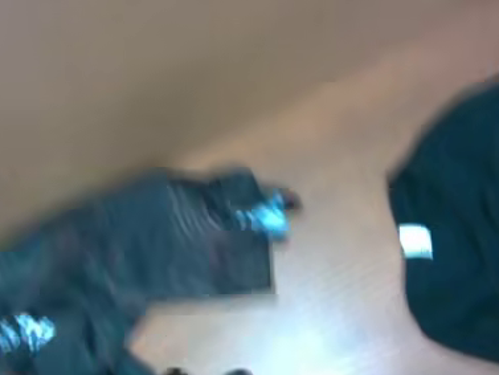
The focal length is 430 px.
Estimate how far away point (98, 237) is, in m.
0.62
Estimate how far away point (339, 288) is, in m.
0.55
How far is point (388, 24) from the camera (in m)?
0.58
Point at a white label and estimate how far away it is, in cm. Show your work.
Location: (416, 241)
Edge pixels: (415, 224), (415, 257)
Size in pixels = 257 - 224 = 33 px
Real size ≈ 4.3 cm
Depth = focal length · real size / size in pixels = 430 · 4.3 / 33 = 56.0 cm
